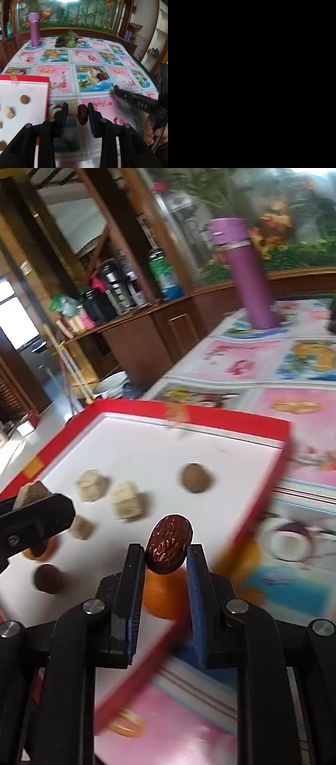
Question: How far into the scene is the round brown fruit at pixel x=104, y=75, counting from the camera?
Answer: around 262 millimetres

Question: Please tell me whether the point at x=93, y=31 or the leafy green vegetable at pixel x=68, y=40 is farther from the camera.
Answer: the point at x=93, y=31

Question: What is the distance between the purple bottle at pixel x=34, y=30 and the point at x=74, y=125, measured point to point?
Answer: around 486 millimetres

